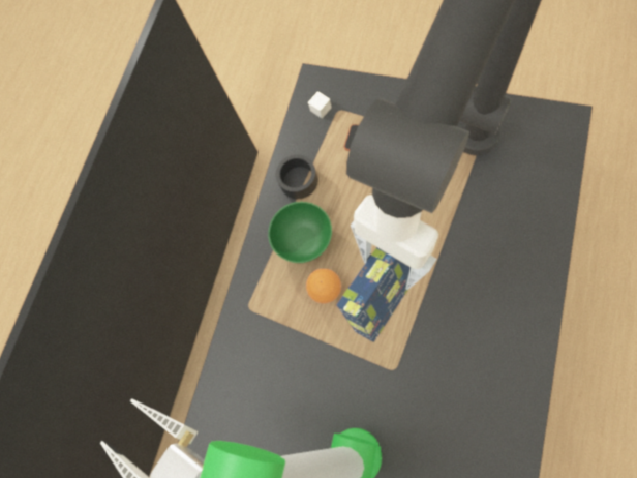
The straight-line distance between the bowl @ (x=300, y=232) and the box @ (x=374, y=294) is 47.4 cm.
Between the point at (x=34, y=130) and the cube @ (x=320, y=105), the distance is 157.9 cm.
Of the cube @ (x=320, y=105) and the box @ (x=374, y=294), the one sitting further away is the cube.
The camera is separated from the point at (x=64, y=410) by 115.7 cm.
